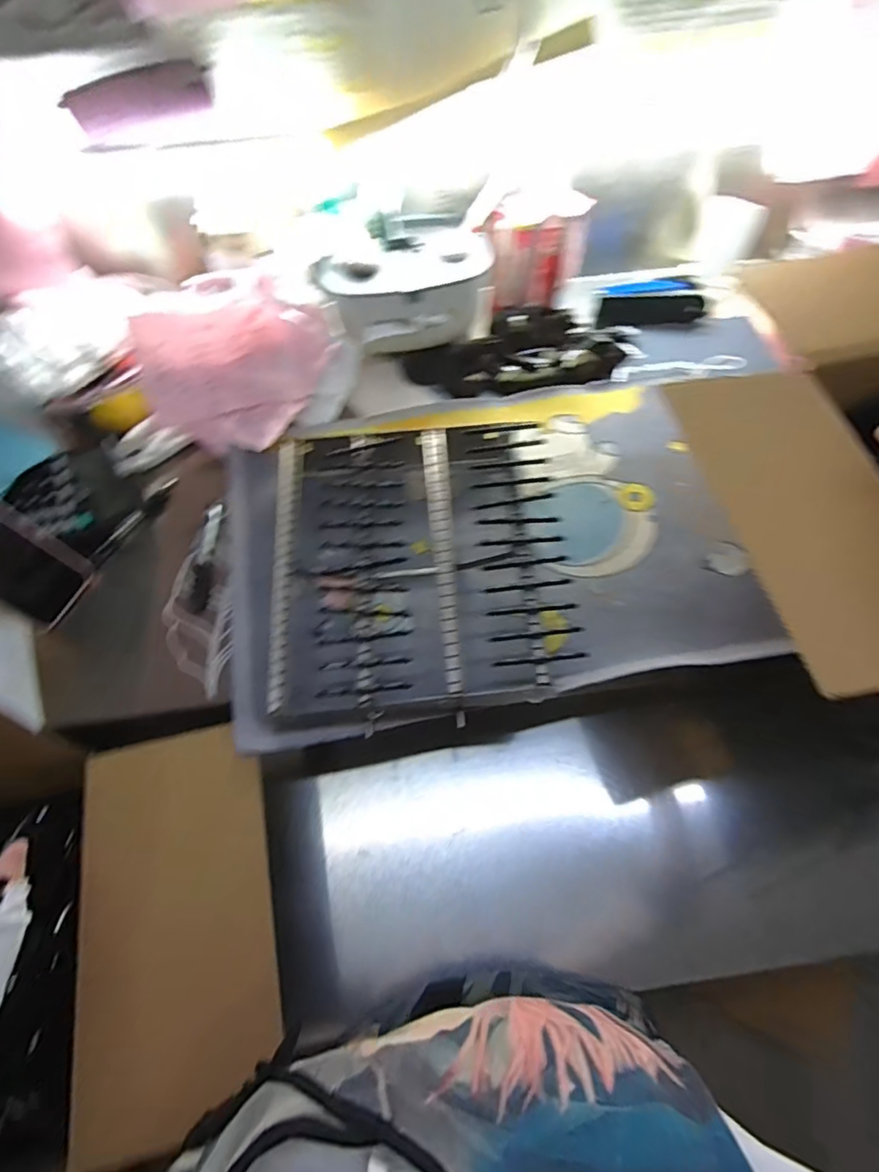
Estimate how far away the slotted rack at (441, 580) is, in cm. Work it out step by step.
Opposite edges: (269, 602), (578, 602)
Real size ~ 31.2 cm
Size in pixels = 578 - 269 = 309 px
Focal length ~ 550 px
Distance from the camera = focal length * real size / size in pixels = 550 * 31.2 / 309 = 55.5 cm
